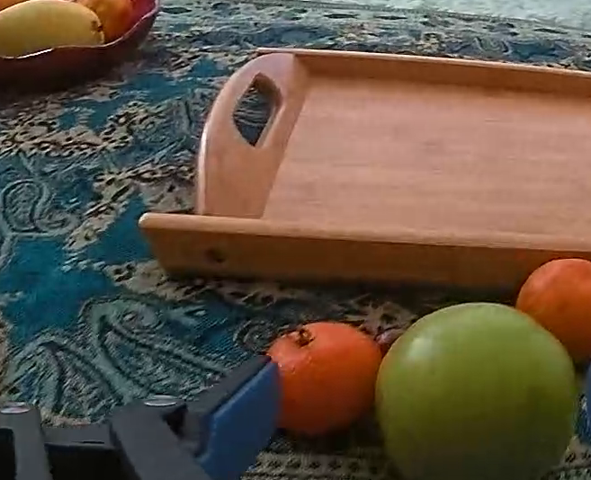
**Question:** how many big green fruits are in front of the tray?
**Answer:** there's one big green fruit in front of the tray.

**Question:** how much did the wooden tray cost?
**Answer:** i can't tell the tray's price from a photo.

**Question:** depth from camera for the small orange located at column 325, row 377
Use mm.
**Answer:** 193

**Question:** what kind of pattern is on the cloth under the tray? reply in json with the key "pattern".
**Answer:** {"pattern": "paisley"}

**Question:** Depth of the big green fruit located at column 476, row 402 from the viewer (mm)?
**Answer:** 163

**Question:** From this vantage point, how far off is point column 539, row 93 (mm)?
**Answer:** 454

